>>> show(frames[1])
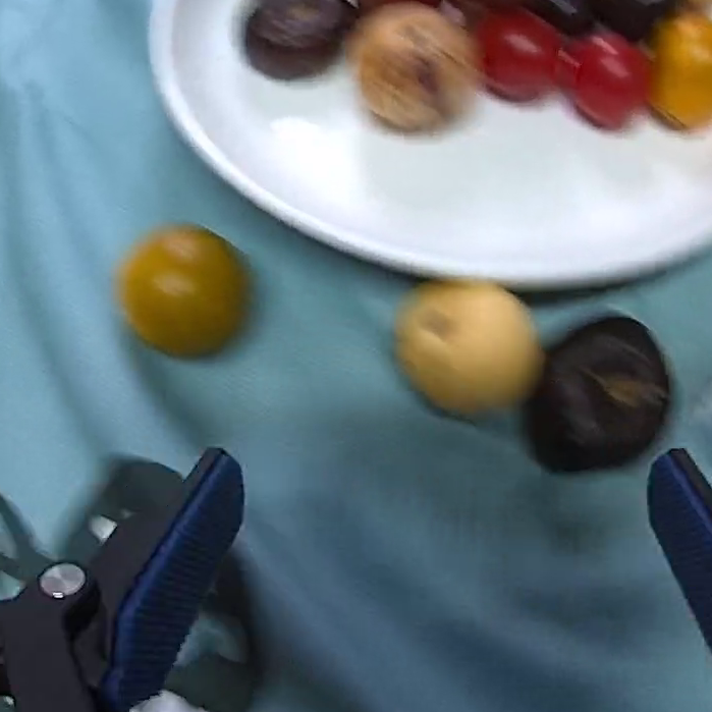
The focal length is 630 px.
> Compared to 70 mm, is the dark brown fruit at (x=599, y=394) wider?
No
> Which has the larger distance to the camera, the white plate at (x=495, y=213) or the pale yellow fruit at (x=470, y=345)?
The white plate
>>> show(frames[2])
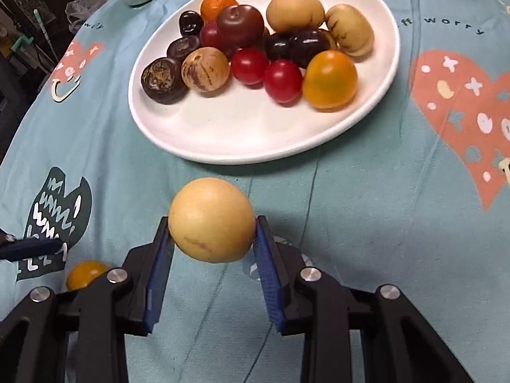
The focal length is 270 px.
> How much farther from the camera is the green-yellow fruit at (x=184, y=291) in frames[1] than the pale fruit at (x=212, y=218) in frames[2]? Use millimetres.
65 mm
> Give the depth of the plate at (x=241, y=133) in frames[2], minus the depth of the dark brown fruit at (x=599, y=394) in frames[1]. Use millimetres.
36 mm
